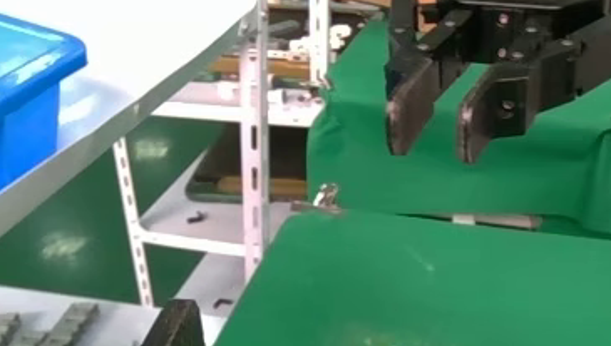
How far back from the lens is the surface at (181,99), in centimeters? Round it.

147 cm

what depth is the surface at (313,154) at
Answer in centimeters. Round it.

142 cm

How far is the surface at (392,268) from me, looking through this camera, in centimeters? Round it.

83 cm

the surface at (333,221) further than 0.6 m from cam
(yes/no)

yes

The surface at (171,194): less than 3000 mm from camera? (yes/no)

yes

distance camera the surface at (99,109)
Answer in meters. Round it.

0.49 m

